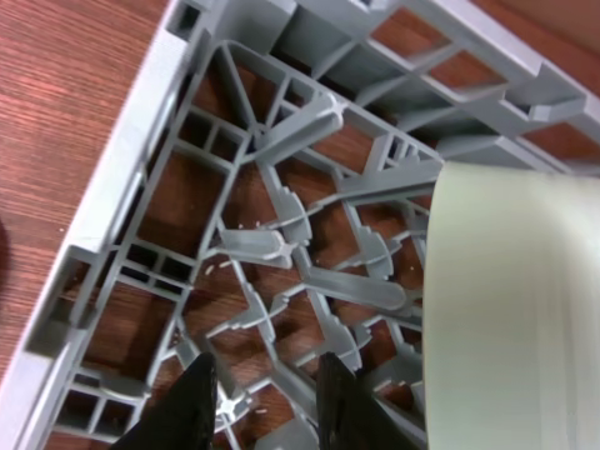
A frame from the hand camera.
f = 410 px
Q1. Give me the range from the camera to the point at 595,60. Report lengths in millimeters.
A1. 346 millimeters

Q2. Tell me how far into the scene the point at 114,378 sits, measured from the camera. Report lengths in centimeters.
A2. 19 centimeters

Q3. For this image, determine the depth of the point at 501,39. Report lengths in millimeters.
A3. 162 millimeters

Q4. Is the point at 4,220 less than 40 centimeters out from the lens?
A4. yes

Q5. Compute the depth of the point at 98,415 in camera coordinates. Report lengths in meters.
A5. 0.19 meters

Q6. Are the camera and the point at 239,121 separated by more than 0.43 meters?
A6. no

